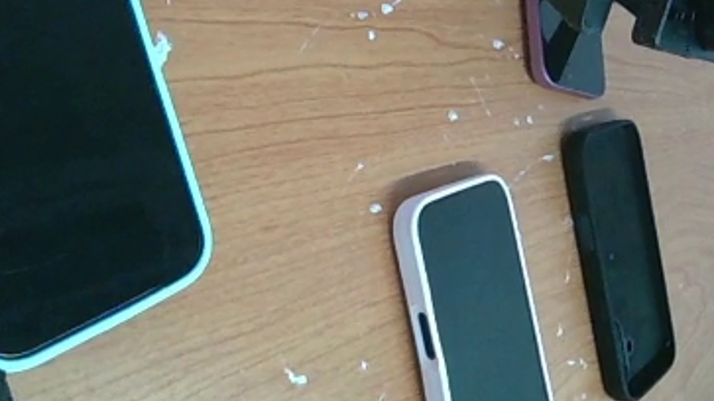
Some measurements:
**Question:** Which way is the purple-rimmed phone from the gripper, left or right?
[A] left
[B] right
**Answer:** B

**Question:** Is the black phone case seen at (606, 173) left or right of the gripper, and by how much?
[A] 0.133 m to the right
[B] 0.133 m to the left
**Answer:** A

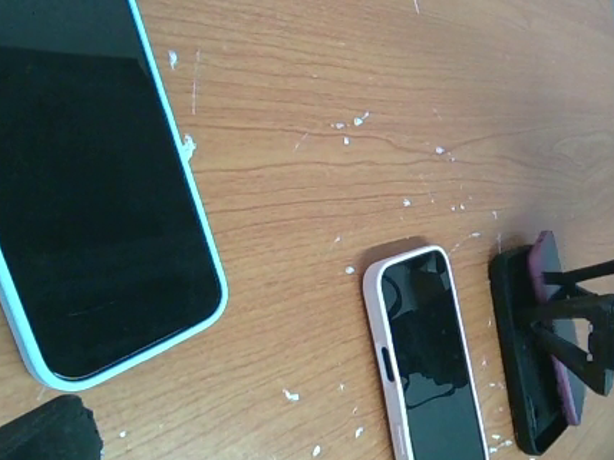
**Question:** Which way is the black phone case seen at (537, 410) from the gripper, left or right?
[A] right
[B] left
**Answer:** A

